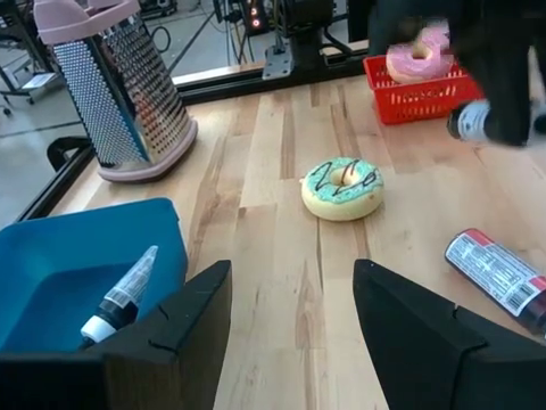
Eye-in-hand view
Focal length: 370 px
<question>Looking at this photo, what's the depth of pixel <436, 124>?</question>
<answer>Pixel <436, 124> sits about 470 mm away.</answer>
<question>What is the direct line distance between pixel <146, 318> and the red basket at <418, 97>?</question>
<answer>About 470 mm, straight-line.</answer>
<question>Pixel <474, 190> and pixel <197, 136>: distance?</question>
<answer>Around 397 mm.</answer>
